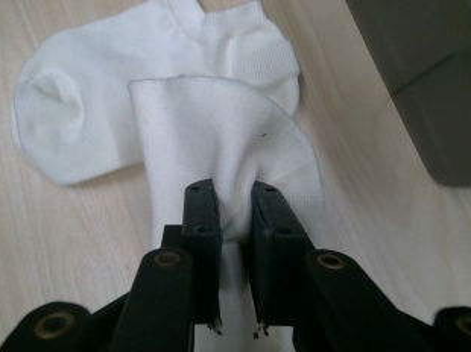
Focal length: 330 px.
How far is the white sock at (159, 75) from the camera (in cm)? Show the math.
Physical size: about 14.9 cm
Endpoints: (12, 125), (282, 35)
Size in pixels = sqrt((282 - 12)^2 + (125 - 35)^2) = 285 px
Distance from the camera = focal length * physical size / size in pixels = 330 * 14.9 / 285 = 17.3 cm
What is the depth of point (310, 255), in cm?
6.9
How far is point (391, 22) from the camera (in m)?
0.15
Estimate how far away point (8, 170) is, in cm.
17.6
